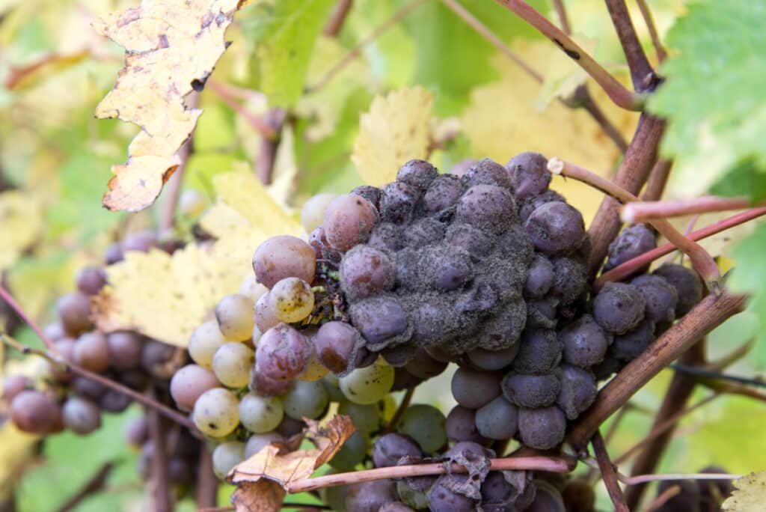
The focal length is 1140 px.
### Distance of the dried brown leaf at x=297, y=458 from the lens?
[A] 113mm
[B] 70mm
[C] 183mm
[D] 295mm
D

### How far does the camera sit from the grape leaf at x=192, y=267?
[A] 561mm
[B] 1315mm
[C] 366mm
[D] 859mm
C

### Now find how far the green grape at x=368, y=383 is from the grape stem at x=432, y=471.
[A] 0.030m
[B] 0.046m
A

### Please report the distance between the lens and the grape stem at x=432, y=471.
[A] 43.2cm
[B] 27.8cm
B

